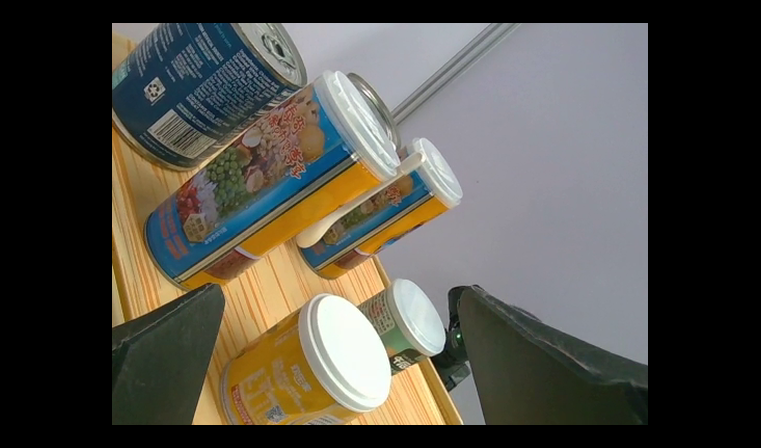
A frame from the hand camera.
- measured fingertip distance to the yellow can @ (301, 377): 2.4 inches
